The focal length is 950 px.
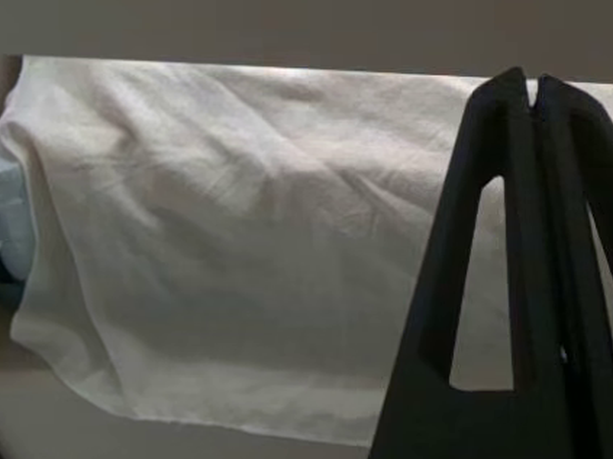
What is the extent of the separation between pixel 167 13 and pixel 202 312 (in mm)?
405

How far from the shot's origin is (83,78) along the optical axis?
2.895 ft

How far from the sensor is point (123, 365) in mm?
909

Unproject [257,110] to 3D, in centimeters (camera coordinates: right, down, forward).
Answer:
(-4.2, -10.7, 85.6)

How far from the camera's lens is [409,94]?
82.6 cm

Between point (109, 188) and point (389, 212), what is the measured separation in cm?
24.7

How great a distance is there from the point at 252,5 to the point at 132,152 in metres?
0.36

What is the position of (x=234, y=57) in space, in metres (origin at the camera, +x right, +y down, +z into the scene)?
(-0.041, -0.102, 0.561)

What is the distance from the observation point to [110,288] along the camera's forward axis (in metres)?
0.90

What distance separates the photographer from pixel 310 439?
86.6 cm

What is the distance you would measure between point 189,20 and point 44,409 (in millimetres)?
528

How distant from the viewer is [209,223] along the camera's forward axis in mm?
859

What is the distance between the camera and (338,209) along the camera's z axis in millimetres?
821

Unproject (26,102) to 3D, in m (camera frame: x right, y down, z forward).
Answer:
(-0.249, -0.118, 0.899)

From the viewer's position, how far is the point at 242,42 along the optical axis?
0.55 metres

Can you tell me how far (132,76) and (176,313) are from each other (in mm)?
219

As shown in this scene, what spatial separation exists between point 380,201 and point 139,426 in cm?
32.8

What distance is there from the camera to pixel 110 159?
0.86 m
